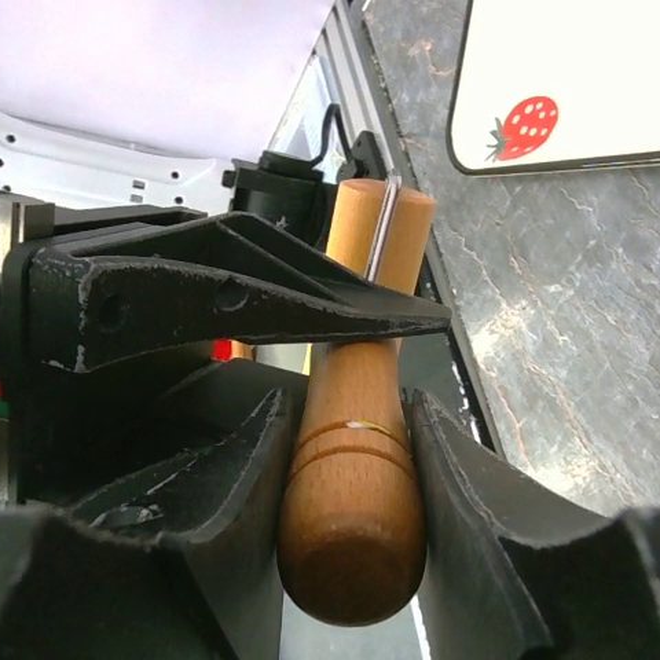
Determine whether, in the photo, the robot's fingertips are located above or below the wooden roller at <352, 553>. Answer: In the photo, the robot's fingertips are above the wooden roller at <352, 553>.
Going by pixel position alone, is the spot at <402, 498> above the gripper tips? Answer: No.
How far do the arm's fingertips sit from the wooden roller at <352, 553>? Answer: 0.052 meters away.
